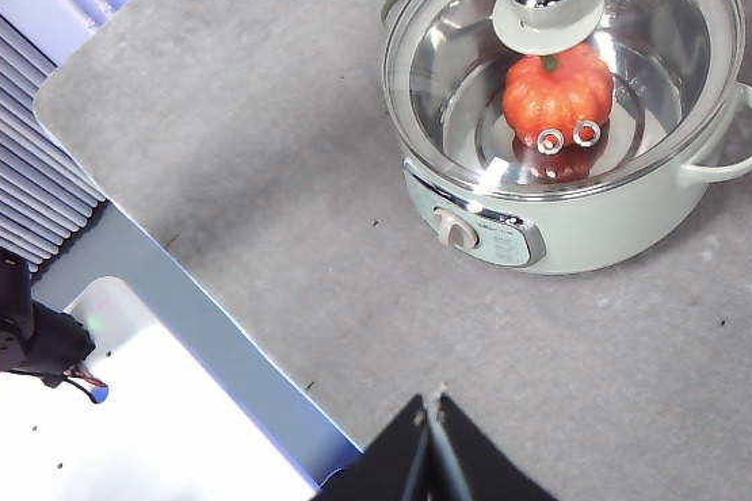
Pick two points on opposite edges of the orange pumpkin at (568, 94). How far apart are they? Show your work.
Physical size ≈ 7.9 cm
Opposite edges: (504, 110), (613, 84)
Apparent size = sqrt((613 - 504)^2 + (110 - 84)^2) = 112 px
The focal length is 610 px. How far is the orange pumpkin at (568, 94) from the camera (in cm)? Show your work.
Depth = focal length * physical size / apparent size = 610 * 7.9 / 112 = 43.0 cm
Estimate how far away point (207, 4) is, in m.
0.73
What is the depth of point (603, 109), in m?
0.44
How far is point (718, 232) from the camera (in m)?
0.48
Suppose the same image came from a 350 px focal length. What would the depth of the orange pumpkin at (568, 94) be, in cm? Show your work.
Depth = focal length * physical size / apparent size = 350 * 7.9 / 112 = 24.7 cm
